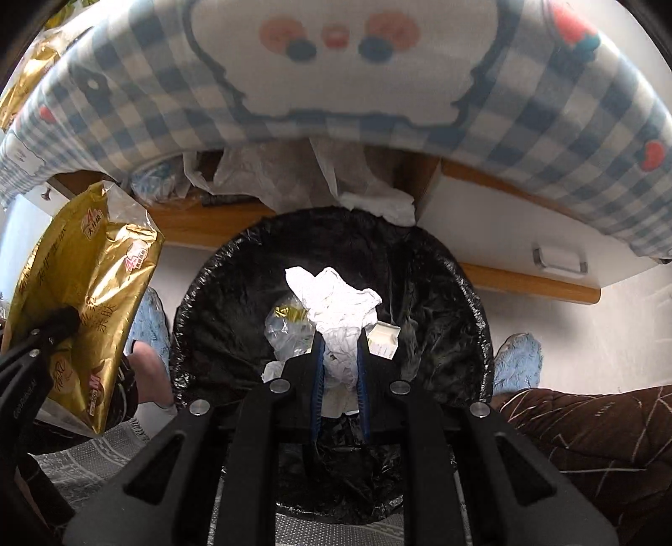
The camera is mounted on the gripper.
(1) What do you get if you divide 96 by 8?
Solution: Dividing 96 by 8 gives 12.
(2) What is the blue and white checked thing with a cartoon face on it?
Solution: It looks like a tablecloth hanging over the edge of a table or desk.
(3) Say the depth of pixel [516, 374]. Give it in centimeters.
Solution: Estimated at 37 centimetres.
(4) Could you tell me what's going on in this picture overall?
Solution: A black gripper is reaching over a round bin with a black liner, with crumpled white tissue between its jaws. A second black gripper at the left is holding a shiny gold package. Someone's legs and slippers can be seen on either side, and a checked cloth with a cartoon face hangs across the top.
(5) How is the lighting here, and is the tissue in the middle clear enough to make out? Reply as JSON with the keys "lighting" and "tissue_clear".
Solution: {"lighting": "fairly even indoor light, dimmer inside the bin", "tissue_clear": true}
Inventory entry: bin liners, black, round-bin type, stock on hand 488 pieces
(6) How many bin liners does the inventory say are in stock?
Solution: The inventory lists 488 pieces in stock.
